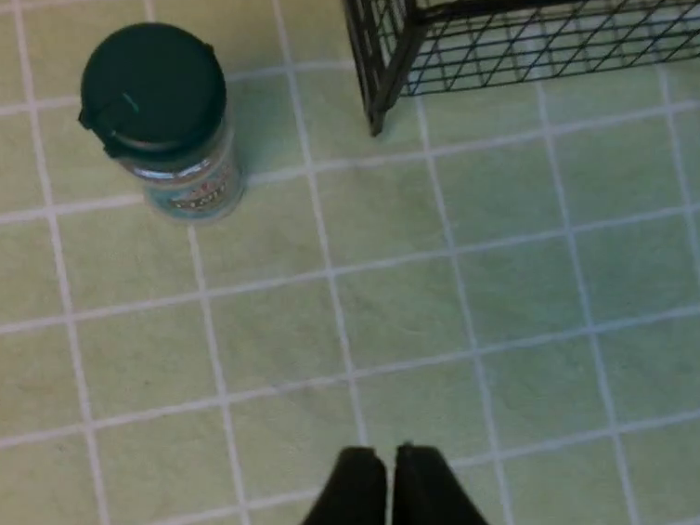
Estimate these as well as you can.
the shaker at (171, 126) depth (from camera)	21.1 cm.
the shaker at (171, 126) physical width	3.4 cm.
